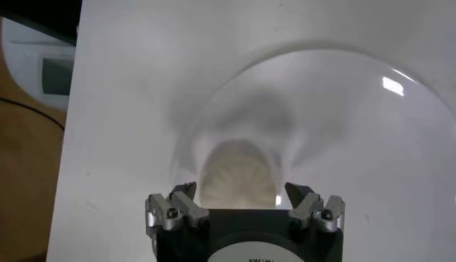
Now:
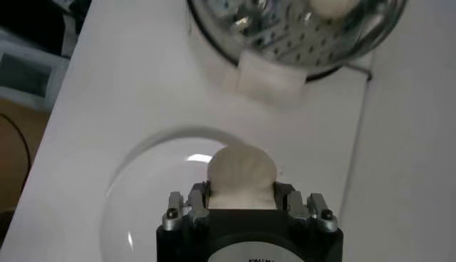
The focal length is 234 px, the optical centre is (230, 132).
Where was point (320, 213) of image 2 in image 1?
on the gripper
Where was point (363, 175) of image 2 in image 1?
out of view
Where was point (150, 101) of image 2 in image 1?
[208, 51]
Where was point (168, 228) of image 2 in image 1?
on the gripper
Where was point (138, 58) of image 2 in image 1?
out of view
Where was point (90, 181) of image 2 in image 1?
[142, 186]
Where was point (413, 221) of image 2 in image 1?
out of view
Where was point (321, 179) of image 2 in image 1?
out of view
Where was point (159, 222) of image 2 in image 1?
hidden
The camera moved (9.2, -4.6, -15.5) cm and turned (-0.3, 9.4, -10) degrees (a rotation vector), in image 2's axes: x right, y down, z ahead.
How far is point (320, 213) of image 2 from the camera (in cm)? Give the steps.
Same point in image 1: it moves with the camera, so can't triangulate
Depth by eye ≈ 15.2 cm
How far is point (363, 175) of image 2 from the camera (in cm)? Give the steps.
Same point in image 1: out of view, so can't triangulate
Depth by eye ≈ 47.6 cm
